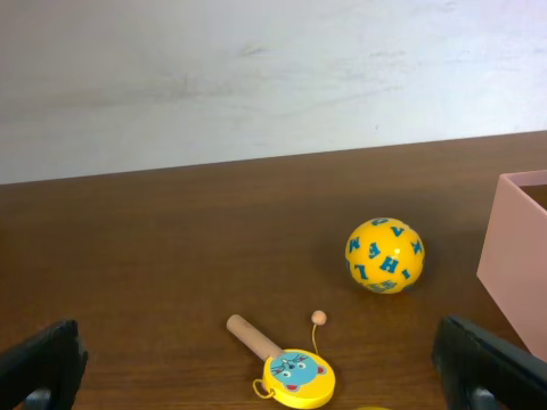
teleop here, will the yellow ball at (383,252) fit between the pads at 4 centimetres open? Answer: no
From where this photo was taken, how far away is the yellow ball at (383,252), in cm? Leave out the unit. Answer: 31.4
